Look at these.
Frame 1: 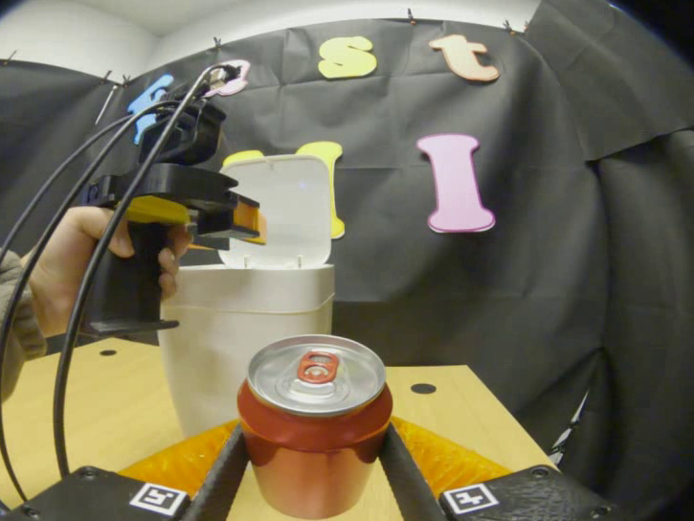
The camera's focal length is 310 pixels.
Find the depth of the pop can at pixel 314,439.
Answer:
Roughly 9.0 cm.
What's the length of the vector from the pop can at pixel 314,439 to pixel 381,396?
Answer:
It comes to 3.4 cm.
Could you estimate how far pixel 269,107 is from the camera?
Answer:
Around 84.0 cm.
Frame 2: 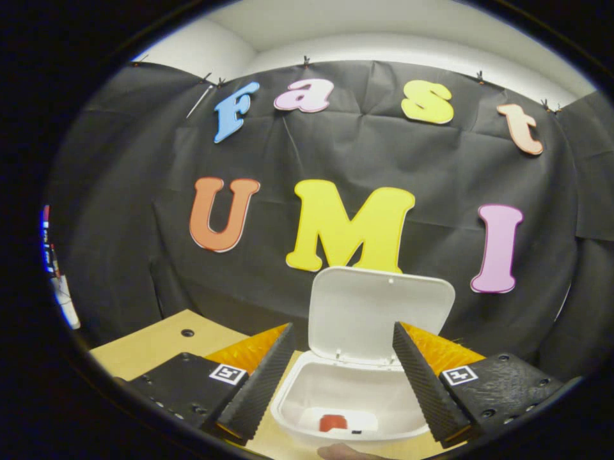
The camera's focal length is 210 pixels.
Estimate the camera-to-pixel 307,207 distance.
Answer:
About 60.7 cm.
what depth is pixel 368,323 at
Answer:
About 24.4 cm.
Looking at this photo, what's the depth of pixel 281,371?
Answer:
Estimated at 10.3 cm.
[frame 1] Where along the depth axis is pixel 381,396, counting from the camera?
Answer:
Roughly 11.2 cm.
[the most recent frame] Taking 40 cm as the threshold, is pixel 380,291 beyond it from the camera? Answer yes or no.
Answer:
no
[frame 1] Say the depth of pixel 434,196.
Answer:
Pixel 434,196 sits about 71.8 cm away.
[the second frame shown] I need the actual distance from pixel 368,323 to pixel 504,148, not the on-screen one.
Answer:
They're about 73.5 cm apart.
